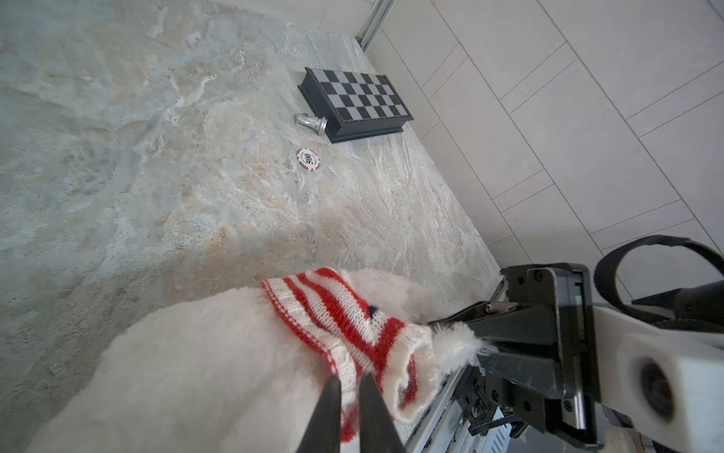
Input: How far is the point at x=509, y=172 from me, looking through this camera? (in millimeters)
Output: 608
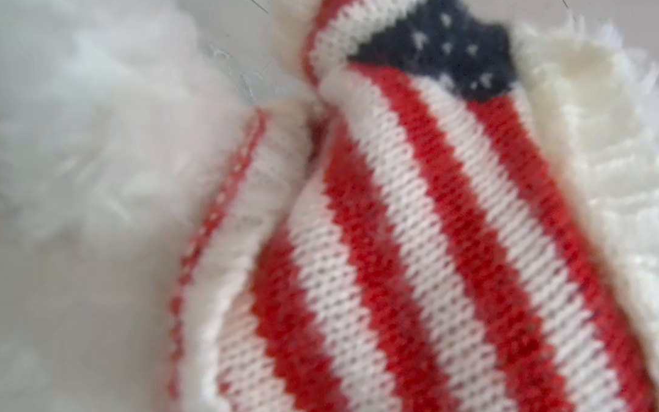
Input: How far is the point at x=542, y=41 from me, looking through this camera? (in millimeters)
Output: 78
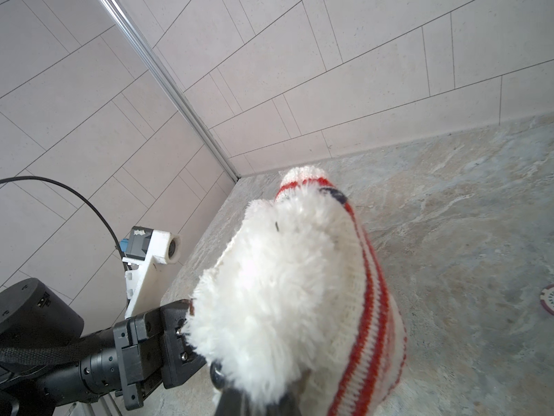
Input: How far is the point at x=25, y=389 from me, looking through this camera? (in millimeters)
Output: 177
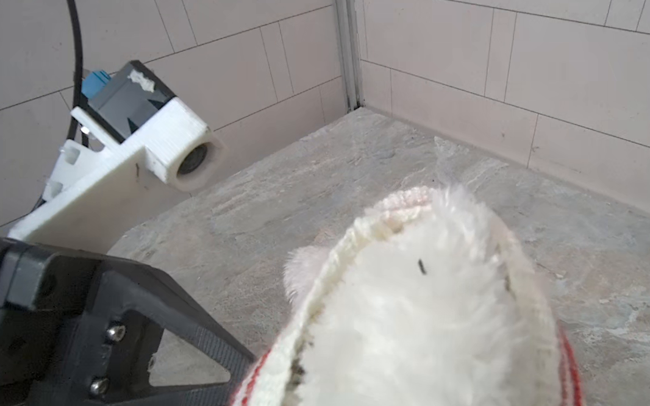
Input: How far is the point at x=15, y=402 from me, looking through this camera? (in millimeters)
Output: 173
